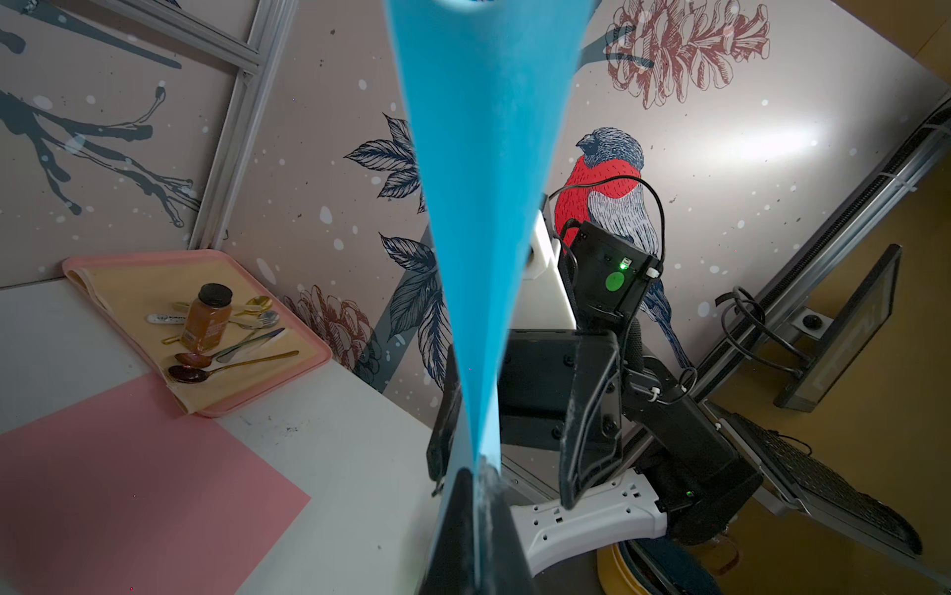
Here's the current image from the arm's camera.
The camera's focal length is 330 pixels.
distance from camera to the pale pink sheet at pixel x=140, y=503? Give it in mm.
It's roughly 375 mm from the lens.

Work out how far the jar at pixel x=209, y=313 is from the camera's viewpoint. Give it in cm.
I'd say 52.5 cm.

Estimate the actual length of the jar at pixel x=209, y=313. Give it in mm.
Around 112 mm, longest side.

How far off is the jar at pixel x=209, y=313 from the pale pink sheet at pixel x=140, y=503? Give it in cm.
Roughly 24.6 cm in a straight line.

